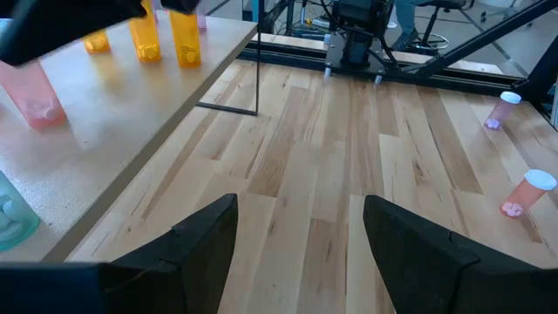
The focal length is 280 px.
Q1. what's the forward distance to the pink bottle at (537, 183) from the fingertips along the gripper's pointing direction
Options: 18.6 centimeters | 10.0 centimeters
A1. 18.6 centimeters

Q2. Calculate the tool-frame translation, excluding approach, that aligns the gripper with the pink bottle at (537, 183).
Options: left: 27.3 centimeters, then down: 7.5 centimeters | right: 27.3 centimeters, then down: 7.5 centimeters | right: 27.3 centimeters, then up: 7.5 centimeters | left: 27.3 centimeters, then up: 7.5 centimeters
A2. right: 27.3 centimeters, then down: 7.5 centimeters

